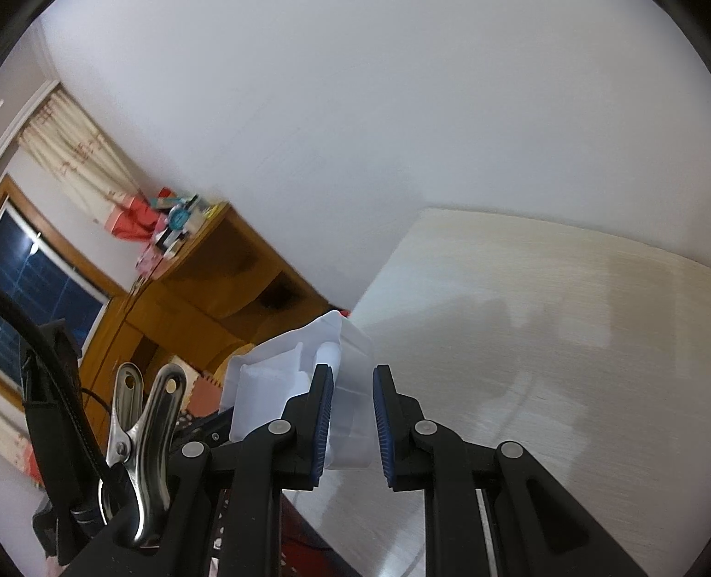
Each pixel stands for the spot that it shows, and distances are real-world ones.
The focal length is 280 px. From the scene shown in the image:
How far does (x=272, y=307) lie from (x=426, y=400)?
4.698 feet

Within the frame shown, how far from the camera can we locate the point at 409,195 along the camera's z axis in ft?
1.163

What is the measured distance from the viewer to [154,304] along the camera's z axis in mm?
1330

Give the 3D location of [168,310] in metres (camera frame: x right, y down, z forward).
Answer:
(-1.080, 0.115, 1.385)

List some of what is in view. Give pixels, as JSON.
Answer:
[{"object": "container", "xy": [302, 379]}]

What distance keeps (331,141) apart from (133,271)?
1960 millimetres

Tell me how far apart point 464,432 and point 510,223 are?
0.696 feet

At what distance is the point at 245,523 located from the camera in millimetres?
40

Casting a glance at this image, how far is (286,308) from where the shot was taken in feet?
4.924

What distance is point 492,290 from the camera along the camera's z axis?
0.771 feet

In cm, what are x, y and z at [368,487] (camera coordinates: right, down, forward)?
(1.1, 15.8, 18.7)

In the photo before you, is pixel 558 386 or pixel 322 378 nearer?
pixel 322 378

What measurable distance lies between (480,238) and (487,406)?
17.4cm

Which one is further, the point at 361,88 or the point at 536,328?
the point at 361,88

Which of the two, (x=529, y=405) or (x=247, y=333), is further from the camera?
(x=247, y=333)

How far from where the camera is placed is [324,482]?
0.207 meters

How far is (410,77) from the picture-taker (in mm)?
199

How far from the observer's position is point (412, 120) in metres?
0.246
